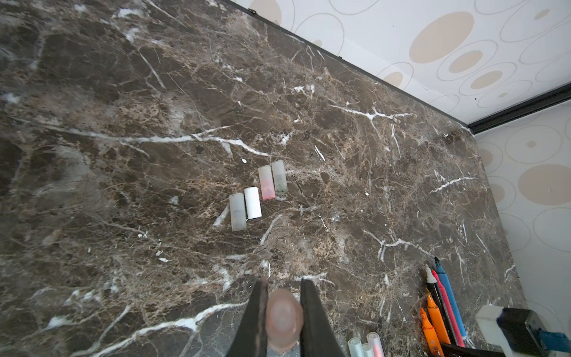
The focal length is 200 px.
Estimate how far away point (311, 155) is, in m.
0.289
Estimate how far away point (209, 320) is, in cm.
18.1
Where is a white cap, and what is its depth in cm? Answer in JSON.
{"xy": [250, 192], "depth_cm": 21.7}
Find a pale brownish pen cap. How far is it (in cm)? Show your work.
Pixel: (284, 314)
Opposite edges: (266, 320), (302, 320)
Span in the image = 302 − 266 = 36 px
Physical span ≈ 1.3 cm
Distance = focal length × physical span ÷ span in the image = 200 × 1.3 ÷ 36 = 7.2 cm
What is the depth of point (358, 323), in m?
0.255
